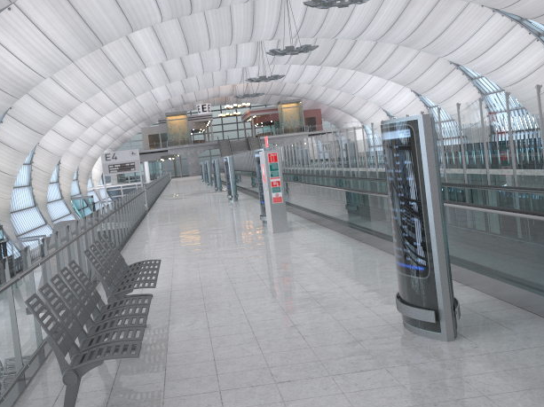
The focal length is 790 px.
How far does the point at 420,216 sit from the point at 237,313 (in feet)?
9.40

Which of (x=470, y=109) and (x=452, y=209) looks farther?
(x=470, y=109)

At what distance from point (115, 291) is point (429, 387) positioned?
408cm

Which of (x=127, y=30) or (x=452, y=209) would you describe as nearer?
(x=452, y=209)

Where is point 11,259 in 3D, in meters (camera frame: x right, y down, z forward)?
(-2.33, 0.50, 7.00)

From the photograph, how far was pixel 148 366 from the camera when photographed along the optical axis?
268 inches

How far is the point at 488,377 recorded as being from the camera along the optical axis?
217 inches

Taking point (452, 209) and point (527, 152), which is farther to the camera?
point (527, 152)

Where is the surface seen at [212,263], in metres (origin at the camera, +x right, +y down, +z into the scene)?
(-1.00, 1.01, 13.21)

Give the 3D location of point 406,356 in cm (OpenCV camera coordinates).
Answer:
(105, 120, 625)

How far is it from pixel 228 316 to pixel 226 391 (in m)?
2.80

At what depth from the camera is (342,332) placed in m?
7.27

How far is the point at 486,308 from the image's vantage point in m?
7.66

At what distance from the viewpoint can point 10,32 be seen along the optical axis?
41742 mm

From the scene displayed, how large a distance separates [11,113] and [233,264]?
171ft

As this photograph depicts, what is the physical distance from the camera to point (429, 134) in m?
6.47

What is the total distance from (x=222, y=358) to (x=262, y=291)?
10.5 feet

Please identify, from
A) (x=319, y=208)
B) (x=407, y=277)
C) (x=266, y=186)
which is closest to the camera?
(x=407, y=277)

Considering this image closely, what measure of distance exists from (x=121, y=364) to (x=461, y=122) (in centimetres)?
793

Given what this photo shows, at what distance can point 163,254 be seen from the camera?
1537 cm

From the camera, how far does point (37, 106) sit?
6180 centimetres

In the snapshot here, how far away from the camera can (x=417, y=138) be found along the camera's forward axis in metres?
6.53

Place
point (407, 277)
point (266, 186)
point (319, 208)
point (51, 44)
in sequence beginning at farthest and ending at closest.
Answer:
point (51, 44), point (319, 208), point (266, 186), point (407, 277)
